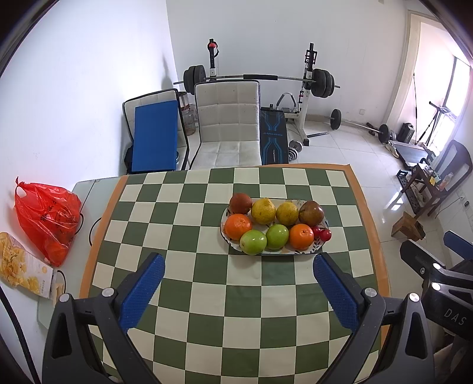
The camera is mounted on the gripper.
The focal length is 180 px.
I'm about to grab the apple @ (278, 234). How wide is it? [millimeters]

I'd say 53 mm.

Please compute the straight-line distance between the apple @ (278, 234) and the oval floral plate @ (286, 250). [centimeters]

Somewhere around 5.2 cm.

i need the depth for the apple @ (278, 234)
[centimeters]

40.1 cm or so.

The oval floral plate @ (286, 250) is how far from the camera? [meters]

Estimated at 0.415 m.

